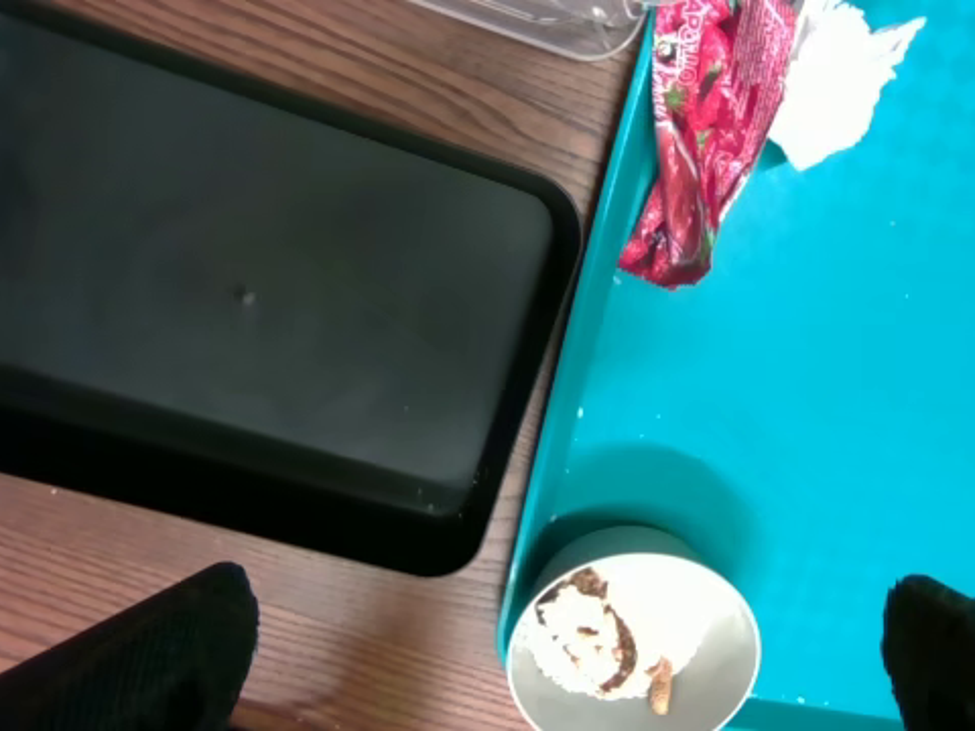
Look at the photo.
Compare the red wrapper and the off-white bowl @ (718,679): which one is closer to the gripper's fingertips? Format: JSON
Answer:
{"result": "red wrapper"}
is the white tissue down or up from the off-white bowl @ (718,679) in the frame
Format: JSON
Answer:
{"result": "up"}
Which lateral direction in the image, right or left, should the black tray @ (248,283) be shifted to align with the gripper? Format: JSON
Answer:
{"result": "right"}
Could you work out how the white tissue @ (848,57) must move to reach the black tray @ (248,283), in terms of the camera's left/right, up/down and forward/back? In centimetres, please. Round it. Use signs: + is left and up and forward. Format: JSON
Answer:
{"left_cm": 25, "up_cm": -8, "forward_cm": 4}
